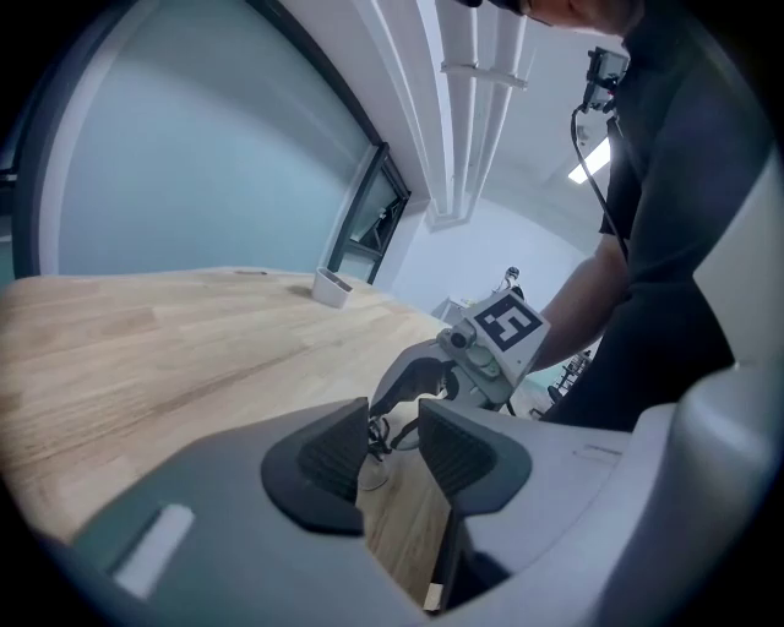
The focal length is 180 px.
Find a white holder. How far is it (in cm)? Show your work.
Location: (332, 287)
Edges: (314, 281), (347, 297)
Size in the image = √((347 - 314)² + (297 - 281)²) = 37 px
Physical size ≈ 11.9 cm
Distance from the camera = focal length × physical size / size in the image = 180 × 11.9 / 37 = 57.9 cm
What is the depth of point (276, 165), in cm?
75.0
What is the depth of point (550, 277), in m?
2.552
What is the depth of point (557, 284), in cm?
252.1
